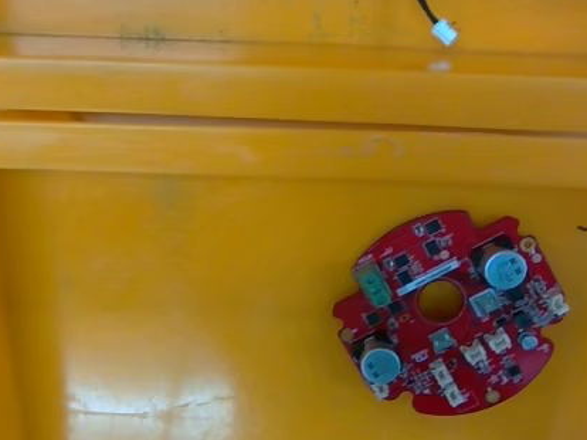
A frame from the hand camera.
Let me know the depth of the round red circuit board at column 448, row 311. That's 24.4 cm.
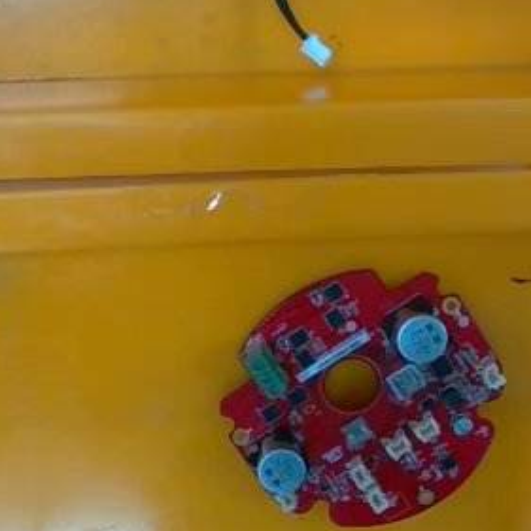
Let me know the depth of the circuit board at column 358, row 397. That's 26.2 cm.
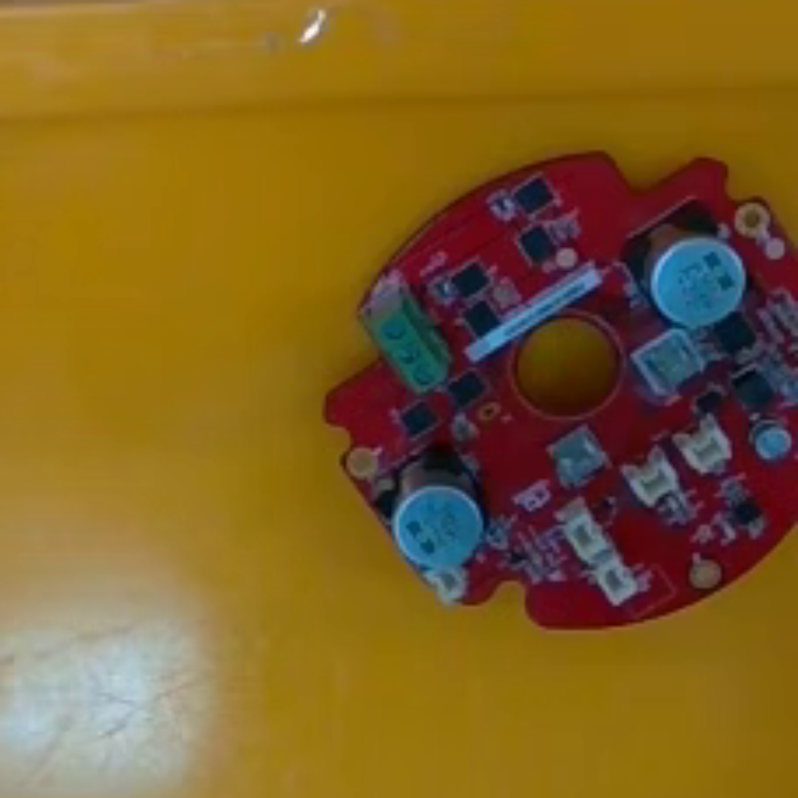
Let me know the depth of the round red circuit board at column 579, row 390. That's 26.2 cm.
